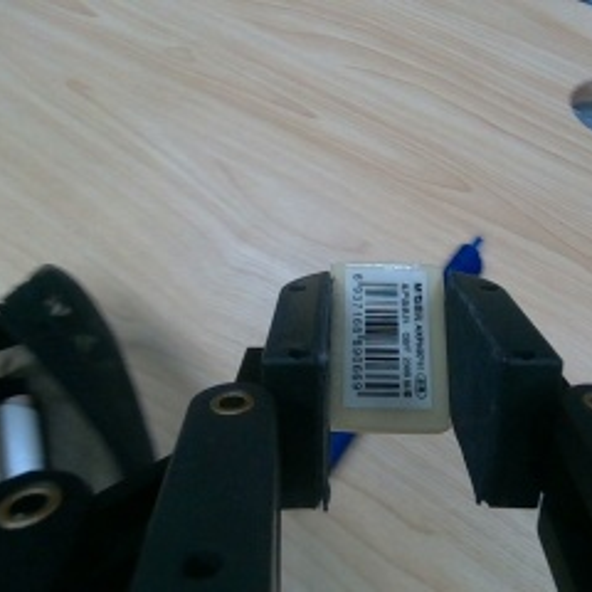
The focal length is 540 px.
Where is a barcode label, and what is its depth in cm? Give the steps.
Location: (388, 297)
Opposite edges: (349, 336), (427, 336)
Apparent size = 427 − 349 = 78 px
Real size ≈ 1.5 cm
Depth = focal length × real size / apparent size = 540 × 1.5 / 78 = 10.4 cm
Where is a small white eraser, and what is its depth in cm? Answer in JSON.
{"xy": [388, 363], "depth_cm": 10.3}
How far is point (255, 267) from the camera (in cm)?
26.0
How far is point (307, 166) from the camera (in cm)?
29.0
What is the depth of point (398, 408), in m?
0.099
